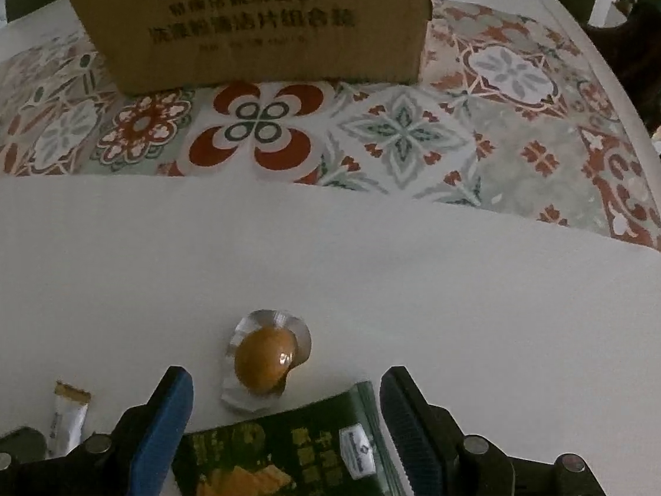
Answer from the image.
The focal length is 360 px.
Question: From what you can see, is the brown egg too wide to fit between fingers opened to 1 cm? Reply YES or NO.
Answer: YES.

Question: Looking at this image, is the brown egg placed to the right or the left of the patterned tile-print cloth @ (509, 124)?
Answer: left

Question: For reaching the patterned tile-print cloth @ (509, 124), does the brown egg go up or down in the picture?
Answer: up

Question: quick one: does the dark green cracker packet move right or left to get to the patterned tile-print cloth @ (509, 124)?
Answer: right

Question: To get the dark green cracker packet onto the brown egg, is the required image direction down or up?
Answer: up

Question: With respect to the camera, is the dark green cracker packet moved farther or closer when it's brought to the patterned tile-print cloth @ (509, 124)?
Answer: farther

